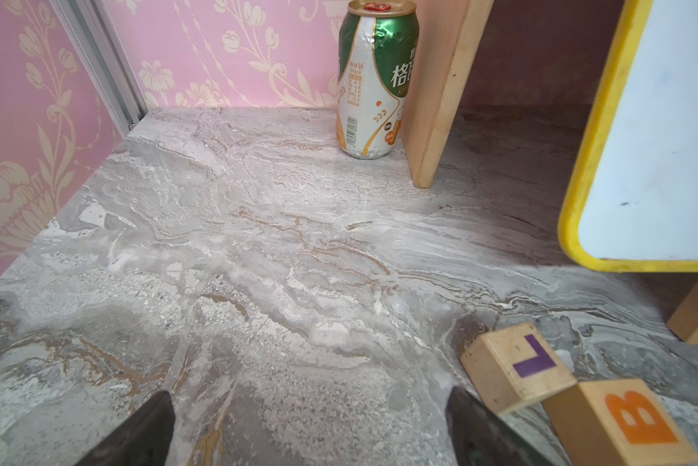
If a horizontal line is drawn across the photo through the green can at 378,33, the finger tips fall below it.
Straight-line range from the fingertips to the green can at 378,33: 23.8 cm.
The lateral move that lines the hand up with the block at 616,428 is 12.4 cm right.
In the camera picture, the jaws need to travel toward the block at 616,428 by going down.
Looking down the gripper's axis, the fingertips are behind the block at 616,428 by 0.7 cm.
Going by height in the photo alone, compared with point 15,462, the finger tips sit higher.
